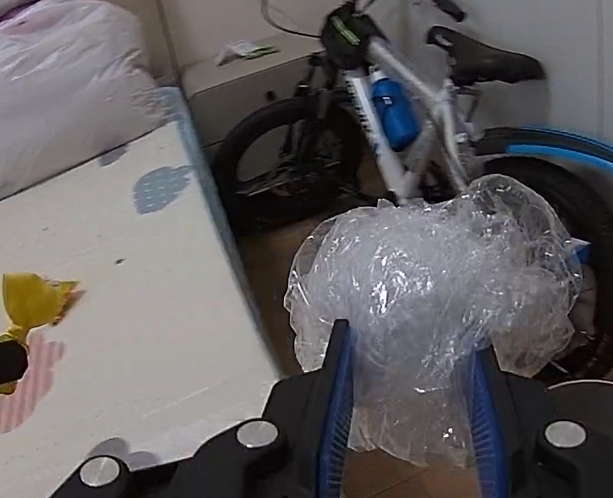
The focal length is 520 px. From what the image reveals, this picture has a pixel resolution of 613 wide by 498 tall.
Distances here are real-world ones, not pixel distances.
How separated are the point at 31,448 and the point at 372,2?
1.153 meters

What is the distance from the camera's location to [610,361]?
2.314ft

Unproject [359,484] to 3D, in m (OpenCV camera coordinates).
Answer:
(0.078, 0.417, 0.851)

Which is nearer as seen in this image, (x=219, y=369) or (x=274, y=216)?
(x=219, y=369)

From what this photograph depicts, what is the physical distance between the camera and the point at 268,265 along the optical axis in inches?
56.72

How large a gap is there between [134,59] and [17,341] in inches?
37.79

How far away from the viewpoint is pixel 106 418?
43.5cm

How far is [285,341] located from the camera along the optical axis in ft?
3.914

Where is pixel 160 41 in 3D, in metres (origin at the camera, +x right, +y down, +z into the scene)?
(-0.459, -0.603, 1.431)

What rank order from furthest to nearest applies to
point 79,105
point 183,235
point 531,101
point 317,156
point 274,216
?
point 274,216 → point 317,156 → point 79,105 → point 531,101 → point 183,235

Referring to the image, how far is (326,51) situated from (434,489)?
37.12 inches

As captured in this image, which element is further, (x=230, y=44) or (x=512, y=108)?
(x=230, y=44)

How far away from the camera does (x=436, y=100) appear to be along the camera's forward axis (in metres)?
0.910

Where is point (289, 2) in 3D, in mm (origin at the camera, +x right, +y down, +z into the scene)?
(-81, -809, 1592)

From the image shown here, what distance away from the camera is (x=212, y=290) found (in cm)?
54.3

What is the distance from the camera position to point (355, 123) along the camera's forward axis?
4.509ft

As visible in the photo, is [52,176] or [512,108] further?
[52,176]

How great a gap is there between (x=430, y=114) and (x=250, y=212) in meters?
0.704

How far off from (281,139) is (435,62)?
1.584 feet

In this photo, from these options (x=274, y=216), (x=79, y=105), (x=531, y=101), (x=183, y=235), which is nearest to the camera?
(x=183, y=235)

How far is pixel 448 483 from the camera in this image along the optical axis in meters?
0.802

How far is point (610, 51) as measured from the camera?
59.6cm

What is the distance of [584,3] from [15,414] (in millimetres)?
886
